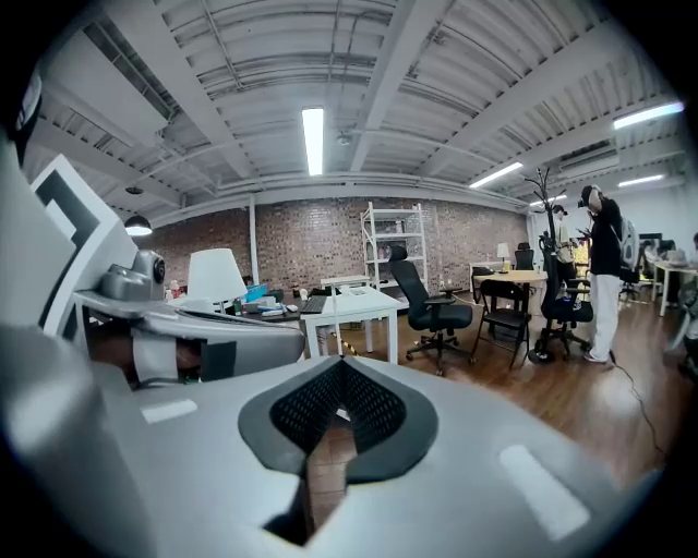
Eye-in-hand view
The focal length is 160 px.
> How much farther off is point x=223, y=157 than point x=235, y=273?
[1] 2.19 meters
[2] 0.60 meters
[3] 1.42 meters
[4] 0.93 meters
[3] 1.42 meters
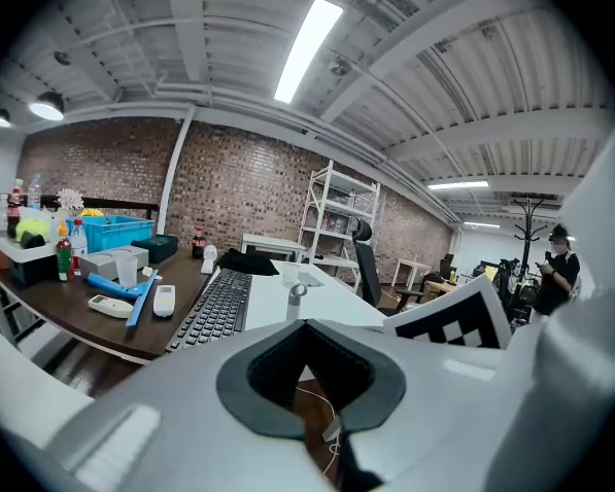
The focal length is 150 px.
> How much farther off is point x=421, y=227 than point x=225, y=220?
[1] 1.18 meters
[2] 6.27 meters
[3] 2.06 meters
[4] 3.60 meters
[3] 2.06 meters
